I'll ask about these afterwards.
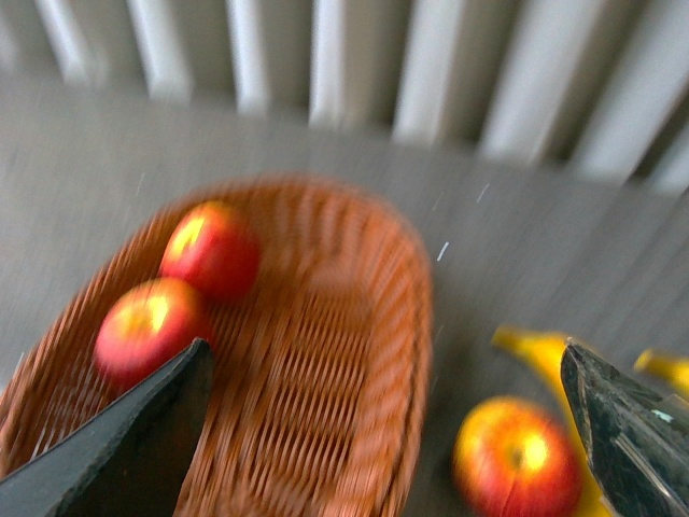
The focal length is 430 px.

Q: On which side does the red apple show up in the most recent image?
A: left
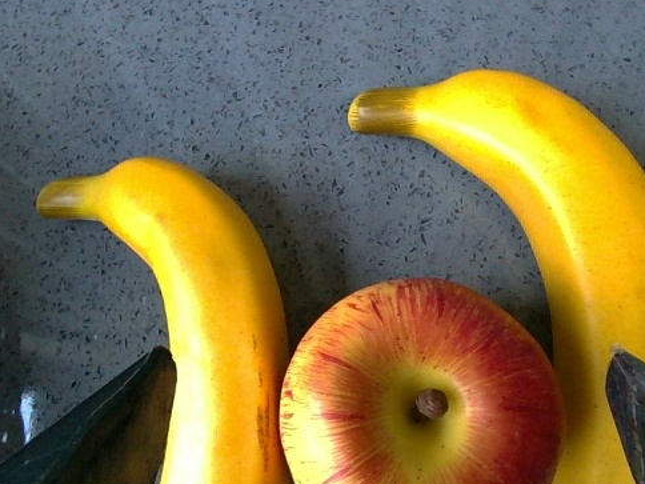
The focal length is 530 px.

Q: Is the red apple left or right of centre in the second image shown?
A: right
